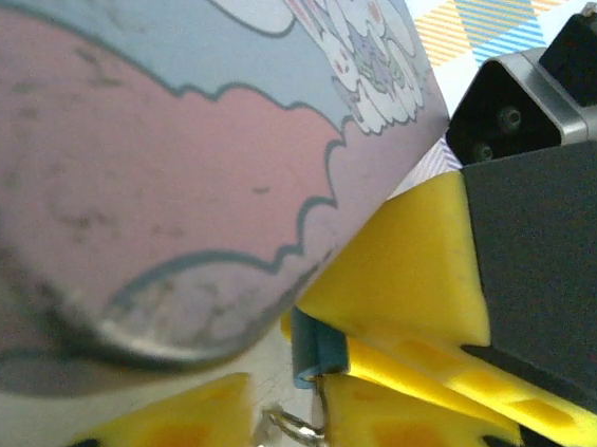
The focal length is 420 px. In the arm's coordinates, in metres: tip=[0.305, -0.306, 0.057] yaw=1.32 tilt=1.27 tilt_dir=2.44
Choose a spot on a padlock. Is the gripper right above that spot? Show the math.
Padlock: at (317, 349)
Where the gripper would land: (288, 395)
Error right in the picture ≈ -0.004 m
Error up in the picture ≈ 0.007 m
Picture right, in the arm's axes = (cos(yaw), sin(yaw)) = (cos(1.32), sin(1.32)) = (0.248, 0.969)
Picture up, in the arm's axes = (-sin(yaw), cos(yaw)) = (-0.969, 0.248)
Move = error right * picture right + error up * picture up = -0.004 * (0.248, 0.969) + 0.007 * (-0.969, 0.248) = (-0.008, -0.002) m
Goal = tip + move = (0.305, -0.306) + (-0.008, -0.002) = (0.297, -0.308) m
Length of the move = sqrt((-0.008)^2 + (-0.002)^2) = 0.008 m
Lined up (within 0.02 m)? 0.008 < 0.02, so yes
